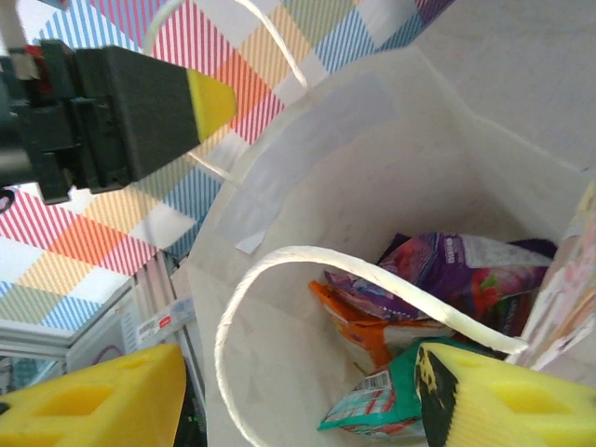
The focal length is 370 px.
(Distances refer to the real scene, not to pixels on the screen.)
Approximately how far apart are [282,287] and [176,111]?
0.16 m

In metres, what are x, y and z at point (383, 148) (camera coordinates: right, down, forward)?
(0.065, -0.056, 0.266)

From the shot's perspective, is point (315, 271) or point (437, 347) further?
point (315, 271)

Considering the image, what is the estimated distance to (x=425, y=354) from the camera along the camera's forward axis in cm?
8.5

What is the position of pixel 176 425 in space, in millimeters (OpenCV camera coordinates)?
(-28, 49, 88)

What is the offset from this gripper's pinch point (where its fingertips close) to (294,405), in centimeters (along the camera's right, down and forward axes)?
(-0.1, 8.0, 13.9)

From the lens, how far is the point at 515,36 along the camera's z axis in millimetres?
464

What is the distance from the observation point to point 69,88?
0.524 ft

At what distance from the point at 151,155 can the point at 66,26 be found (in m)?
0.35

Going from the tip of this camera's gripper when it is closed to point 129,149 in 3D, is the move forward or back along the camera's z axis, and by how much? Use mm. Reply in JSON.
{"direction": "forward", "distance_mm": 79}

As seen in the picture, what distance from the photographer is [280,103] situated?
599 millimetres

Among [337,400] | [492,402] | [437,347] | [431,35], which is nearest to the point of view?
[492,402]

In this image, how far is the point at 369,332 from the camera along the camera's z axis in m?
0.29

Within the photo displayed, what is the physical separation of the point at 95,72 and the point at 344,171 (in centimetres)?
17.3

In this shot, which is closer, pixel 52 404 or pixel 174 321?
pixel 52 404

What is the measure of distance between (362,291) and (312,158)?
0.326 ft

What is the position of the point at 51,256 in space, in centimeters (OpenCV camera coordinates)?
(-39.8, 5.2, 59.6)

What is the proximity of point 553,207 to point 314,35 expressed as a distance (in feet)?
1.30

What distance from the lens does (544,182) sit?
37.9 cm

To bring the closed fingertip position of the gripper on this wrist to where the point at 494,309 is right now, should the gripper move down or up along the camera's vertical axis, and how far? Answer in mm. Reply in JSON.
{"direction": "down", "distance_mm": 26}

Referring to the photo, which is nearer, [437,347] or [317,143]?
[437,347]

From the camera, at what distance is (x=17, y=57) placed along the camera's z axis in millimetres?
141

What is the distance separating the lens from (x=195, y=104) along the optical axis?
0.18 m

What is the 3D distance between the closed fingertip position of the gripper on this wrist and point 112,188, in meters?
0.14

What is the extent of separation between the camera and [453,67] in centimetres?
49.5

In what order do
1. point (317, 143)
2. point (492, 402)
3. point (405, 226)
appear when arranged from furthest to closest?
1. point (405, 226)
2. point (317, 143)
3. point (492, 402)

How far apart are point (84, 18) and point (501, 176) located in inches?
19.73
